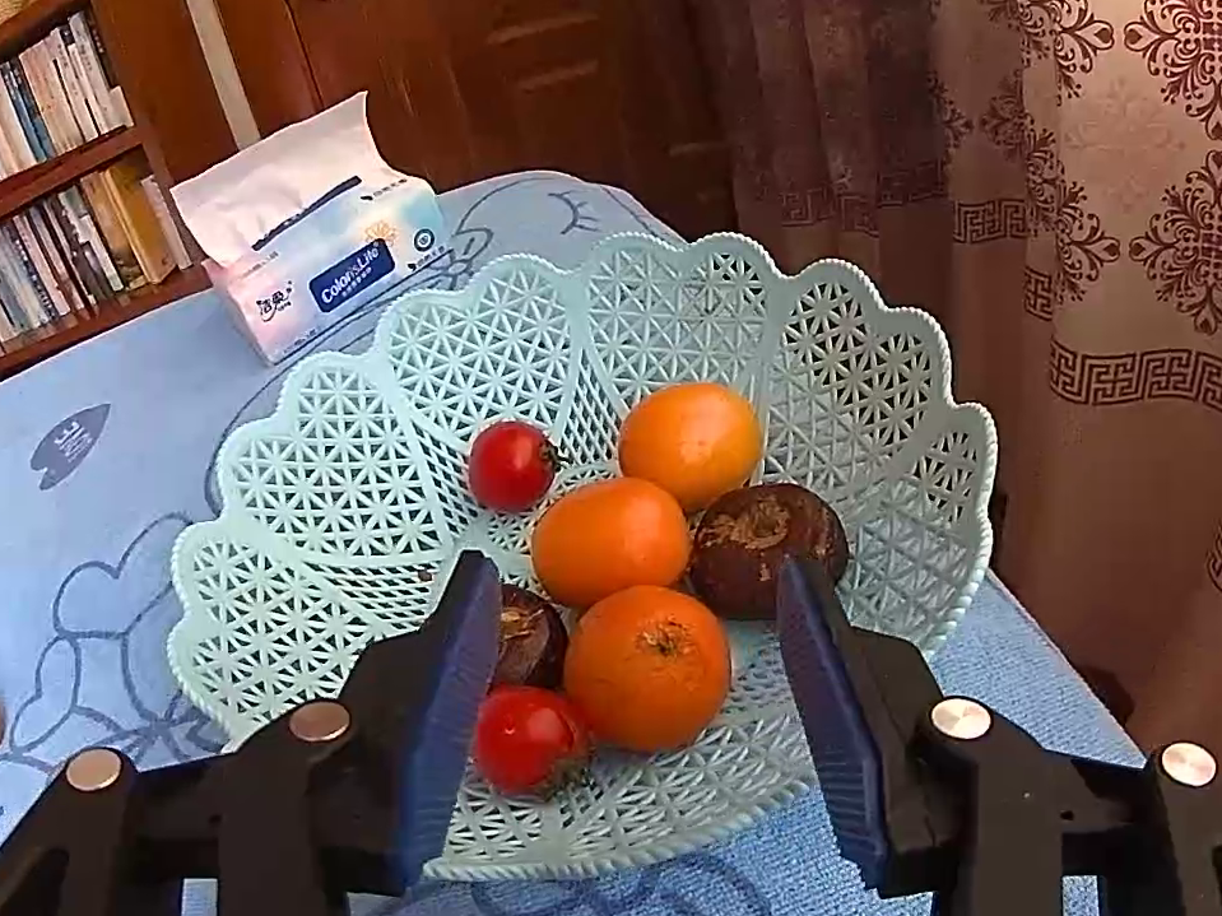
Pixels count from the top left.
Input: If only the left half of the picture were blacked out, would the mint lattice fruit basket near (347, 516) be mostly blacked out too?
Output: yes
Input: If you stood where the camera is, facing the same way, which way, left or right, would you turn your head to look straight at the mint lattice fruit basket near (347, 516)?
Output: left
